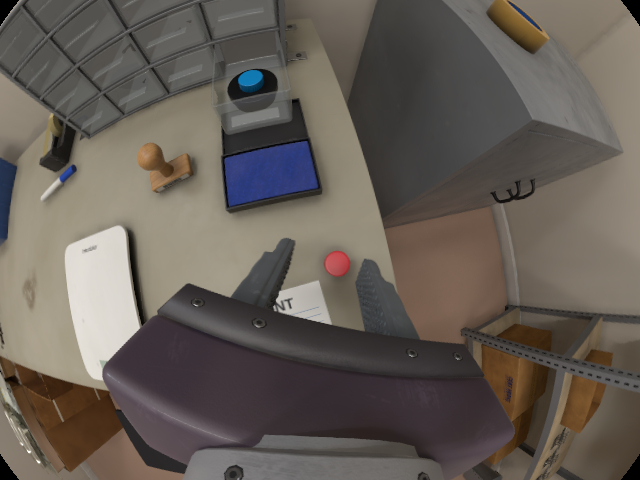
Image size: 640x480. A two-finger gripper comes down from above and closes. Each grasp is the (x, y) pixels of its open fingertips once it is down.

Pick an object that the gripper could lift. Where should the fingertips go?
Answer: [[334, 243], [339, 285]]

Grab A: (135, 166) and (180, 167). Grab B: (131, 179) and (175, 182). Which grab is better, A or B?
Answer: A

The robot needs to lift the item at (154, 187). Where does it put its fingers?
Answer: [[137, 178], [180, 146]]

